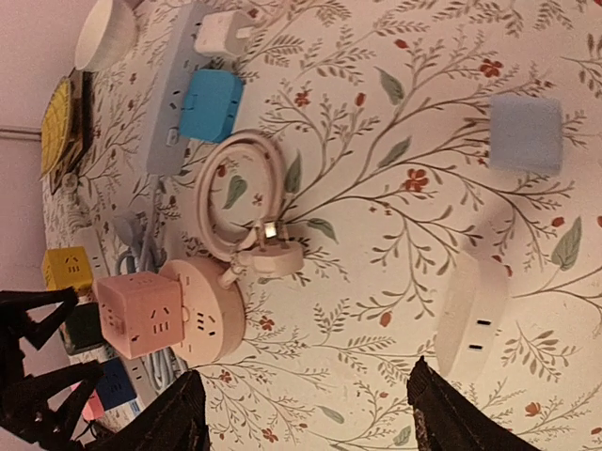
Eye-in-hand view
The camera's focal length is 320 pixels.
(1) Direction check: does moving the white adapter to the socket mean going left or right in the image?
Solution: Left
(2) To bring the cube at (139, 315) to the white adapter, is the motion to the right or to the left in the image?
Solution: Right
(3) To be at the cube at (139, 315), must the white adapter go farther from the camera or closer to it?
Solution: Farther
(4) Hey, can you tell me whether the socket is closer to the camera or farther from it than the white adapter?
Solution: Farther
